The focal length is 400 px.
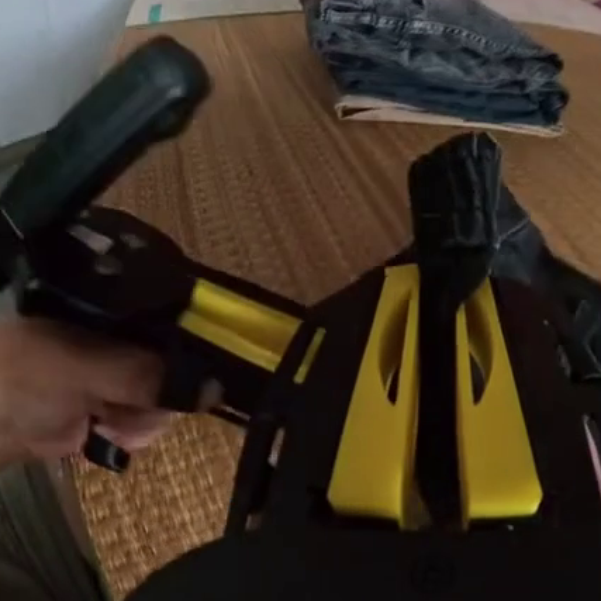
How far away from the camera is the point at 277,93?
2.105ft

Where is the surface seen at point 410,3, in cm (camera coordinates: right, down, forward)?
(15.6, -52.8, 57.9)

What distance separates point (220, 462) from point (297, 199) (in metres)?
0.308

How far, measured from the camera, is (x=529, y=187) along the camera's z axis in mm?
504

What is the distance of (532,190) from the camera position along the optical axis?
0.500 m

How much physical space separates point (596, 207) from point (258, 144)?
52.5 centimetres

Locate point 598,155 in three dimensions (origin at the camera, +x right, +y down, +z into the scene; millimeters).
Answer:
(542, -276, 570)

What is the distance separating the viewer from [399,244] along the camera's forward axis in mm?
438

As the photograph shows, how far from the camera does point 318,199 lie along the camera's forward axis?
48.8 cm

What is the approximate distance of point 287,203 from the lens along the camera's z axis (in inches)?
19.17

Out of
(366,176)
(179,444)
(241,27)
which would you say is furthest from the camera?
(241,27)

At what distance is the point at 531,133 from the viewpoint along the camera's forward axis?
0.585 m

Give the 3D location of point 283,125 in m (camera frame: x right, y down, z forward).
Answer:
(-0.037, -0.258, 0.582)

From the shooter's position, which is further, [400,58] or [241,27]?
[241,27]

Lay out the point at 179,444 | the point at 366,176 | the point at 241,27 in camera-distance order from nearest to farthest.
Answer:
the point at 179,444 < the point at 366,176 < the point at 241,27

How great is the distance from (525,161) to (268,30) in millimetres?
673

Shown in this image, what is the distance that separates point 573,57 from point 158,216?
122.3 centimetres

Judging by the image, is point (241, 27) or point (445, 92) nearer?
point (445, 92)

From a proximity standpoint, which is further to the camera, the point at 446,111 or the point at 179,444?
the point at 446,111

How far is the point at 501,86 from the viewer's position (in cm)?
53.9

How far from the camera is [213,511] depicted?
1.025 feet

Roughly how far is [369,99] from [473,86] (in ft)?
0.566

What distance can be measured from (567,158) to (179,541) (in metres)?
0.761
